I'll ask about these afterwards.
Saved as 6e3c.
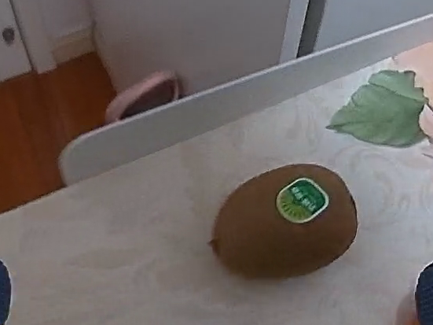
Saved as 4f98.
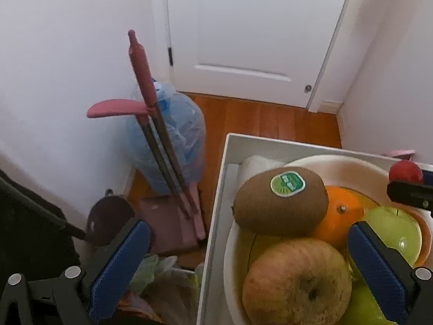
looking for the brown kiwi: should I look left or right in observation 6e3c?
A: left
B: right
B
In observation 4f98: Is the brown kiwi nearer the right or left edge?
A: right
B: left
A
